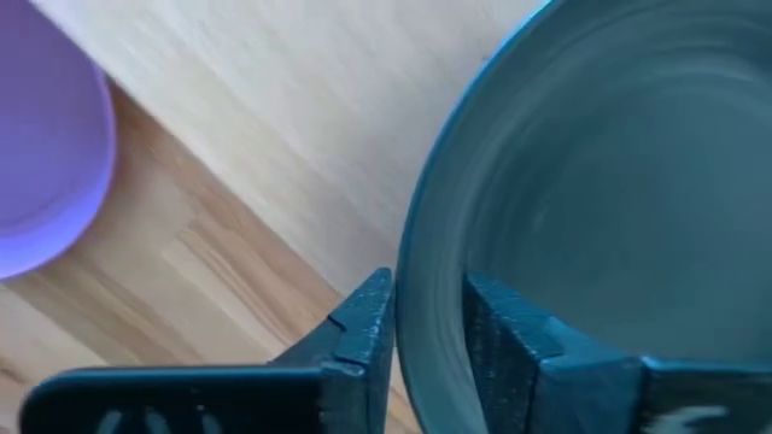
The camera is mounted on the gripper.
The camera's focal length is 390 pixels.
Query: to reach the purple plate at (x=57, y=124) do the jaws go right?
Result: Nope
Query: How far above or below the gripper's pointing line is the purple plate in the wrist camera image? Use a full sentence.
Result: In the gripper frame, the vertical correction needed to align with the purple plate is 0.025 m up.
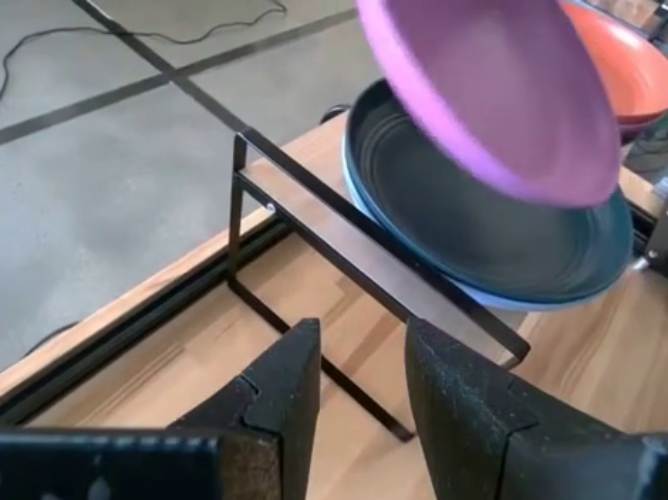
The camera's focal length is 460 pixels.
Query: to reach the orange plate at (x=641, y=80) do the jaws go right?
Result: Yep
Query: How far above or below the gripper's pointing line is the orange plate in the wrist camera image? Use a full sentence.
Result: In the gripper frame, the vertical correction needed to align with the orange plate is 0.067 m up.
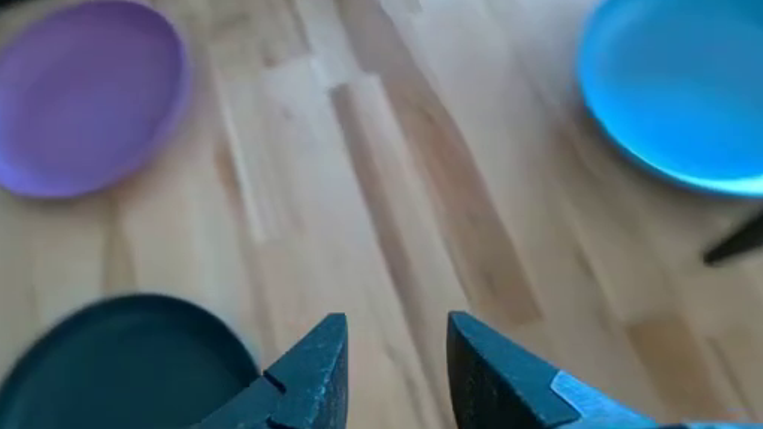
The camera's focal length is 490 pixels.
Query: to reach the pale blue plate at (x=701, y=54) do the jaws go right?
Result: Yep
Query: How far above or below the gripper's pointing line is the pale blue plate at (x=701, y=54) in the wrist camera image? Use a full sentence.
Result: In the gripper frame, the vertical correction needed to align with the pale blue plate at (x=701, y=54) is 0.067 m up.
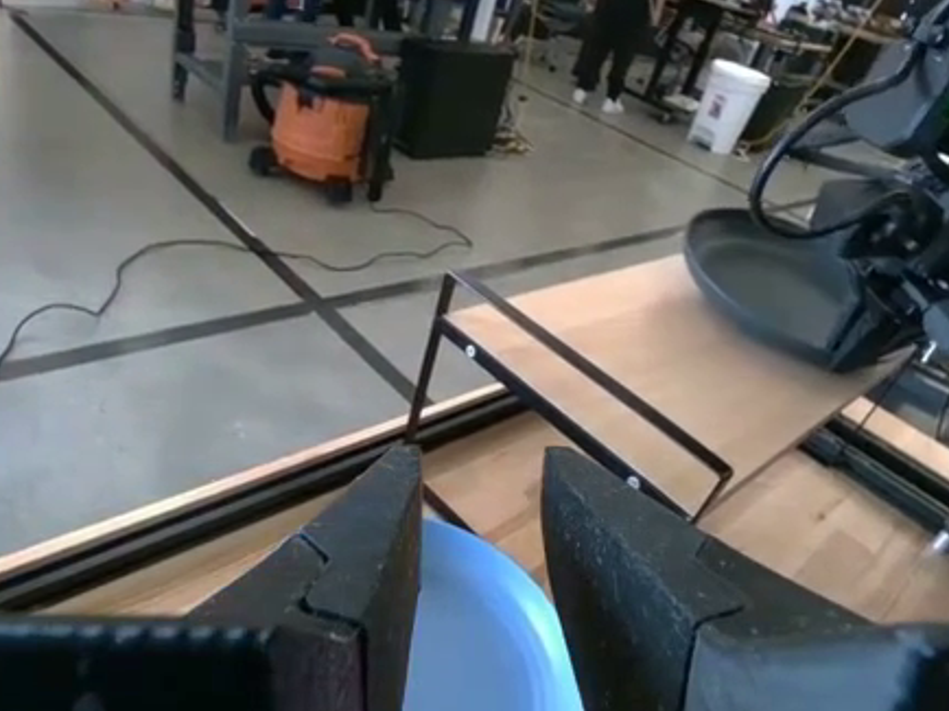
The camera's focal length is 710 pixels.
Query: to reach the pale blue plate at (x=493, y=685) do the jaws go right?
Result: Yep
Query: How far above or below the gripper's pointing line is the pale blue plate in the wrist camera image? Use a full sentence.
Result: In the gripper frame, the vertical correction needed to align with the pale blue plate is 0.264 m down.
